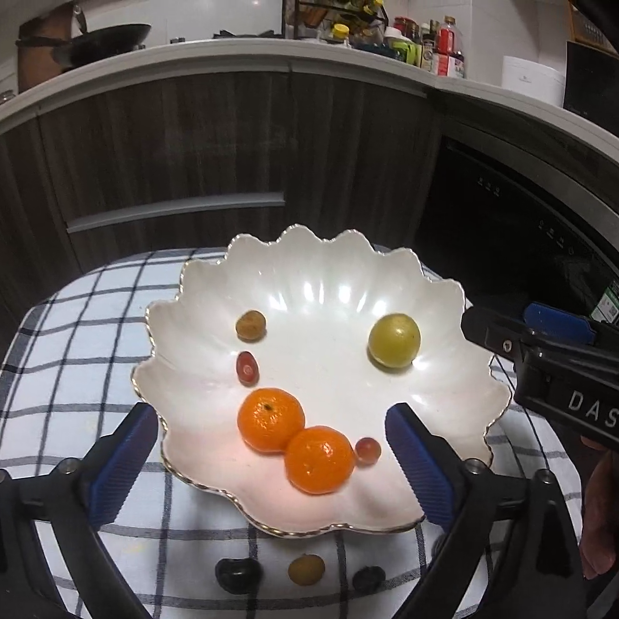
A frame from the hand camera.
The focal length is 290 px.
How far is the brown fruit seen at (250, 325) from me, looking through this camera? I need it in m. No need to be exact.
approx. 0.26 m
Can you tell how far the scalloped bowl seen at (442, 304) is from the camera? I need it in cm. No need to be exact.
approx. 25 cm
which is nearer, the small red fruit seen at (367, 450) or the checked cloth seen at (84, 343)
the small red fruit
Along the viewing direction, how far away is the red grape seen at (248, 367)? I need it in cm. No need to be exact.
approx. 23 cm
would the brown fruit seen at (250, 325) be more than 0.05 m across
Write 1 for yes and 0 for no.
0
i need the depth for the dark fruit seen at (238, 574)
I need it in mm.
approx. 125 mm
